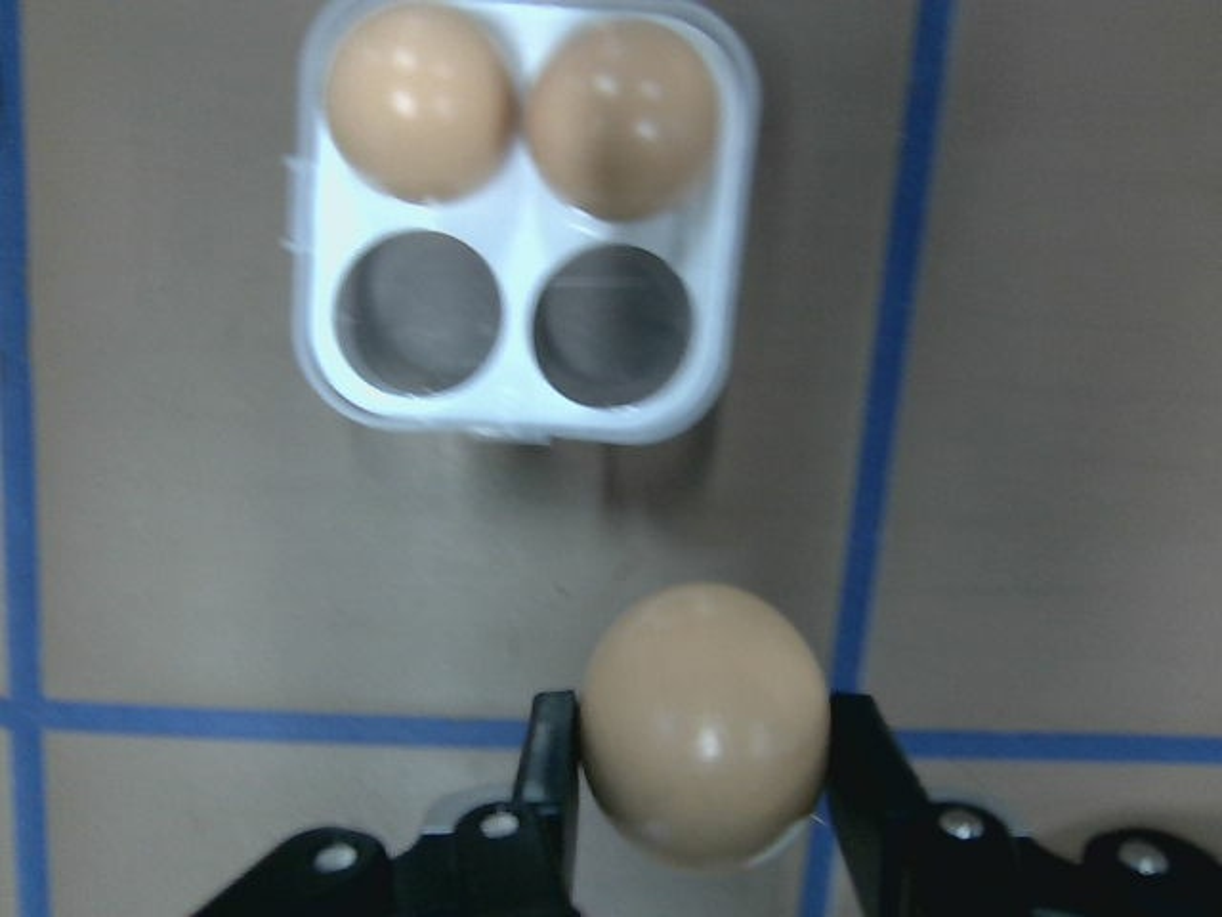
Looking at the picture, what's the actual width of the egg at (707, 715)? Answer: 0.040 m
